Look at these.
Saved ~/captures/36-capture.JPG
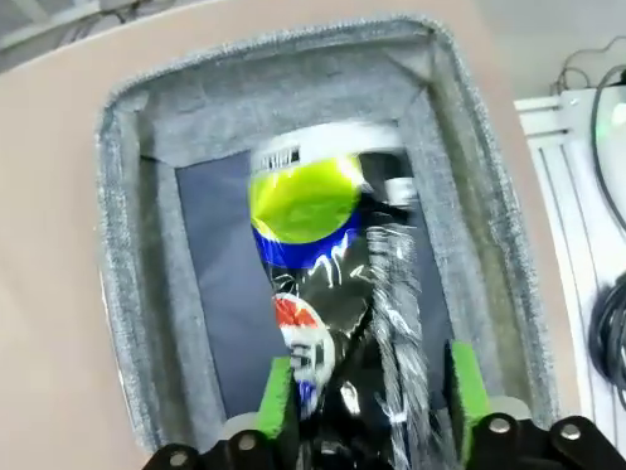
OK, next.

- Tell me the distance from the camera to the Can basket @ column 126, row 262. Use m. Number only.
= 0.239
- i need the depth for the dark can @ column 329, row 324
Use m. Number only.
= 0.137
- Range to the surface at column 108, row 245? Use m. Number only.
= 0.233
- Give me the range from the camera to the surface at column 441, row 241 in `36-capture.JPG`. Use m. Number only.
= 0.296
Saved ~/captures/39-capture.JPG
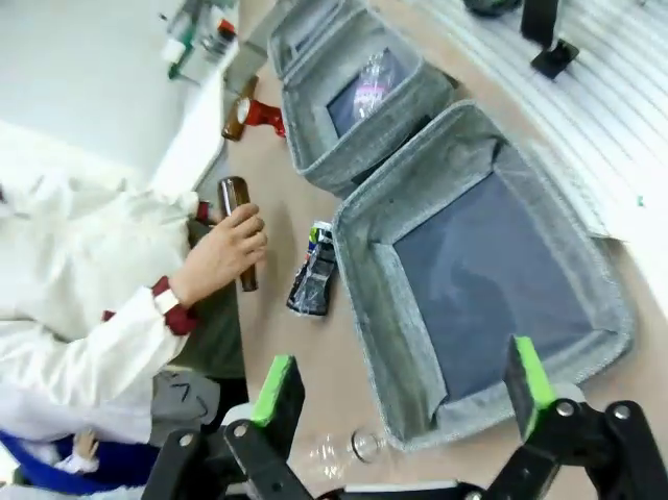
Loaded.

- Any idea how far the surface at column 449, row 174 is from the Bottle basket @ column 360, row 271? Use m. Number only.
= 0.151
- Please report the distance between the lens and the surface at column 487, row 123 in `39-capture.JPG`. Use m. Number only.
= 0.359
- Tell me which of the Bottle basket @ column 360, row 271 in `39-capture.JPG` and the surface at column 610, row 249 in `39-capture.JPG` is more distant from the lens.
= Bottle basket @ column 360, row 271 in `39-capture.JPG`
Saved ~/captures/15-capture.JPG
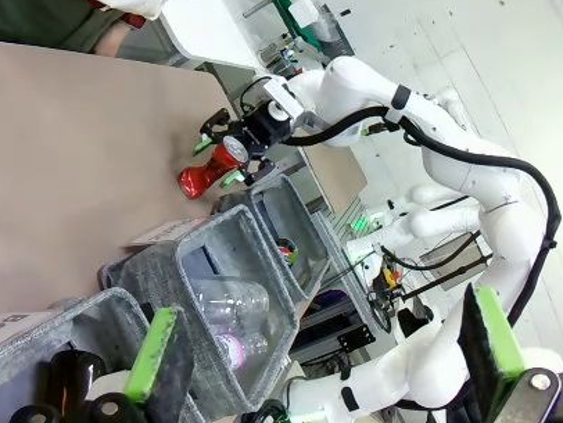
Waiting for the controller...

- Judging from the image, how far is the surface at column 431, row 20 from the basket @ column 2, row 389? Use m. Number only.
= 3.629
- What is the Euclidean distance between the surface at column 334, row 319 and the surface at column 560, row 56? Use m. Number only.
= 2.499
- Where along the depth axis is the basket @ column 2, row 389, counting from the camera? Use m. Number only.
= 0.371
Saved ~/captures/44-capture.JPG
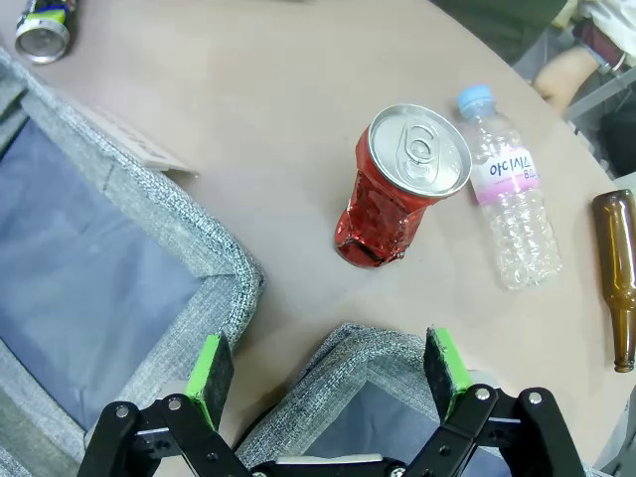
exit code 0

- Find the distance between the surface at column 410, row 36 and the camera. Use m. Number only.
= 0.301
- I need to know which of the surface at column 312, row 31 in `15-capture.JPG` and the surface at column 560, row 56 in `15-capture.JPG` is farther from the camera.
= surface at column 560, row 56 in `15-capture.JPG`
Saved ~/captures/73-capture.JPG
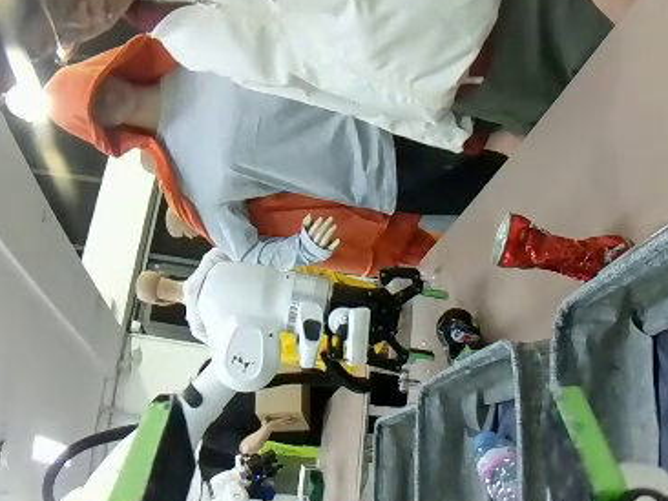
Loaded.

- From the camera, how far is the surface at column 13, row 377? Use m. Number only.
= 3.428
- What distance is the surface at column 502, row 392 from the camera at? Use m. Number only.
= 0.763
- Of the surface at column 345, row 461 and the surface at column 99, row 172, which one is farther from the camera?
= surface at column 99, row 172
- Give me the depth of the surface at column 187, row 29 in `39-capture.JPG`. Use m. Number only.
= 1.848
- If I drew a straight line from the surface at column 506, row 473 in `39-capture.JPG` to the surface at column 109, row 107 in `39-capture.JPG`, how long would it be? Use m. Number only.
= 2.744
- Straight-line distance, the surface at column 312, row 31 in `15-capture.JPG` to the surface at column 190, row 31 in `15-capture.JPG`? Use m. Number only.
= 1.246
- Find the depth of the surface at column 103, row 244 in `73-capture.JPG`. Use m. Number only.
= 4.735
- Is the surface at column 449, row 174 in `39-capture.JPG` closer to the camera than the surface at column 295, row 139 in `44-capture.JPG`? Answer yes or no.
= No.
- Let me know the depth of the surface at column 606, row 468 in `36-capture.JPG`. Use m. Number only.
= 0.074
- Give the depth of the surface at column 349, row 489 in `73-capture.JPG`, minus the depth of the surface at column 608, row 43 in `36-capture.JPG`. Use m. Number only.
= 1.224
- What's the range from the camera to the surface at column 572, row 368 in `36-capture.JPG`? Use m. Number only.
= 0.288
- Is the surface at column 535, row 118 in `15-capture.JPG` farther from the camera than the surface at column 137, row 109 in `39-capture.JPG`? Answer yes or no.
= Yes.
